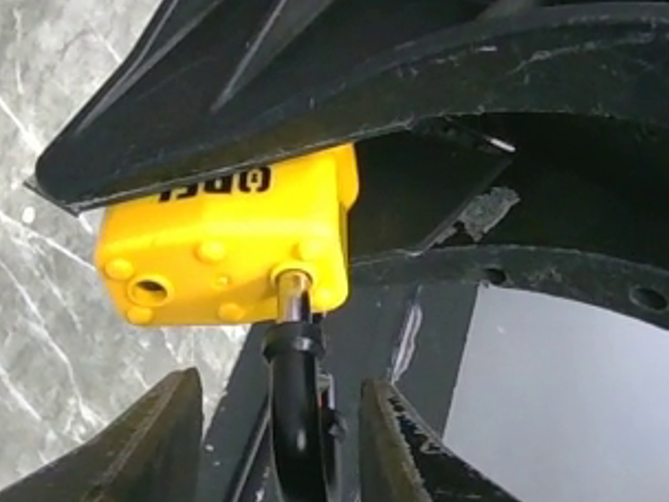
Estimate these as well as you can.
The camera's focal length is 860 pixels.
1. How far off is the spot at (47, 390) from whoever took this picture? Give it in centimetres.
39.2 centimetres.
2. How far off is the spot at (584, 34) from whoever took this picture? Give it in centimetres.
12.7 centimetres.
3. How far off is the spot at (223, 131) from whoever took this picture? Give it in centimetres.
14.9 centimetres.
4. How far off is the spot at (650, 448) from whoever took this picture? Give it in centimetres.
71.2 centimetres.
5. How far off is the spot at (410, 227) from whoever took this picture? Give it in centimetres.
17.8 centimetres.
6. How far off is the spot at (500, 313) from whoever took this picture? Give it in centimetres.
62.4 centimetres.
